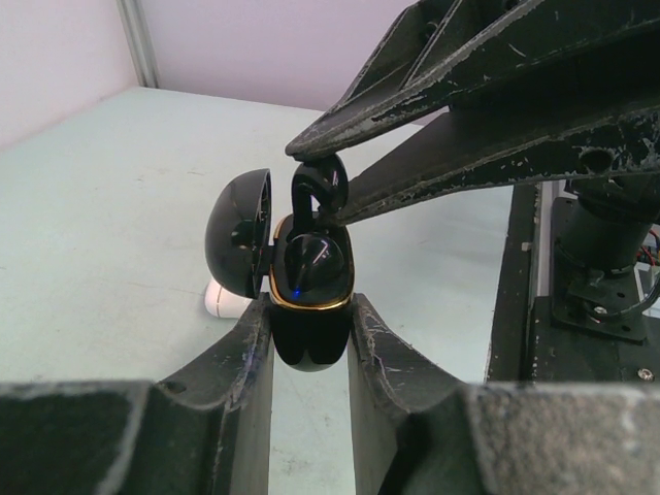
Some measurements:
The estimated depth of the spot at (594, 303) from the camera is 37.7 cm.
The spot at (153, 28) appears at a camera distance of 80.4 cm.
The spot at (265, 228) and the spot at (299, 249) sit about 1.1 cm from each other.
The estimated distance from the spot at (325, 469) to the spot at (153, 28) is 81.9 cm.
